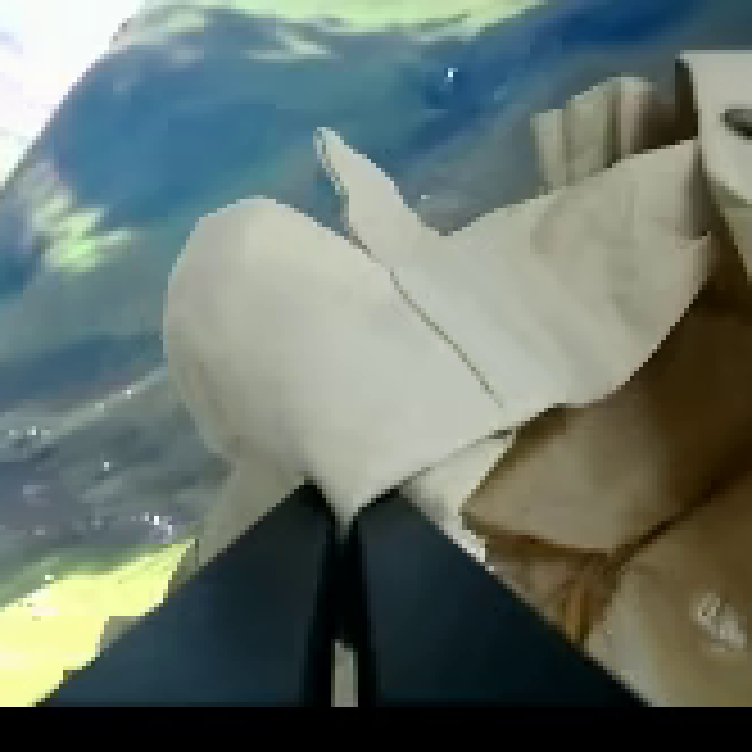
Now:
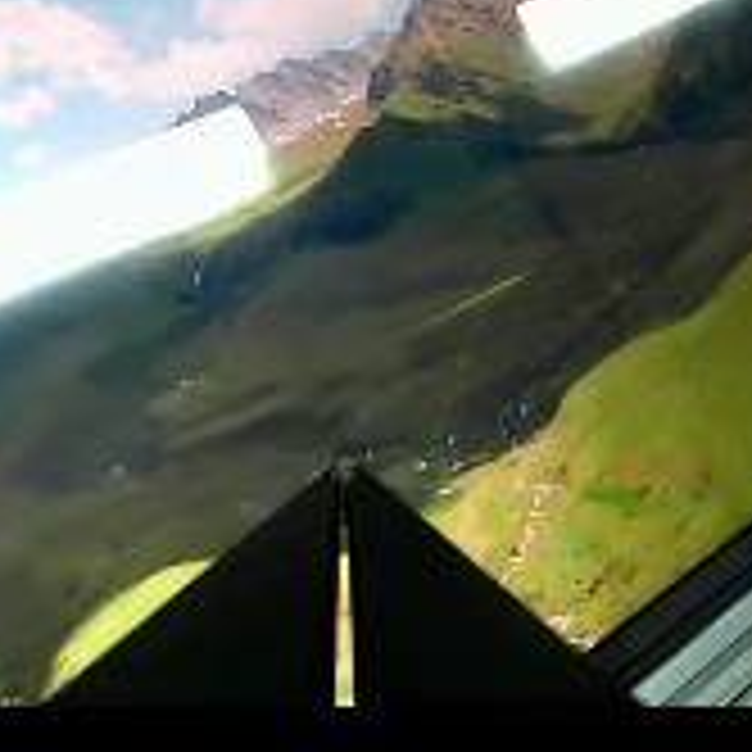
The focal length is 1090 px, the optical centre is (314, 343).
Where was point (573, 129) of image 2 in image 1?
out of view
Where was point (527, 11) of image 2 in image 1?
out of view
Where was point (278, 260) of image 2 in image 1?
[545, 57]
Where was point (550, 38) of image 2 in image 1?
out of view
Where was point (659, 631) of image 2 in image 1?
out of view
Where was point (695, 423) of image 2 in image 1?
out of view
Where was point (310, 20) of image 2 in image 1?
out of view
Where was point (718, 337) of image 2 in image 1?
out of view
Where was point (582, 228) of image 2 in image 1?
out of view
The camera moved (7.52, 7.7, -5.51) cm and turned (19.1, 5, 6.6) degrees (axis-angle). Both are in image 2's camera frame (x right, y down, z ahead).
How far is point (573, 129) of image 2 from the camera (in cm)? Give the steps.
Same point in image 1: out of view, so can't triangulate
Estimated depth ≈ 67.2 cm
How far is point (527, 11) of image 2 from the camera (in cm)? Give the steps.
Same point in image 1: out of view, so can't triangulate
Estimated depth ≈ 68.8 cm
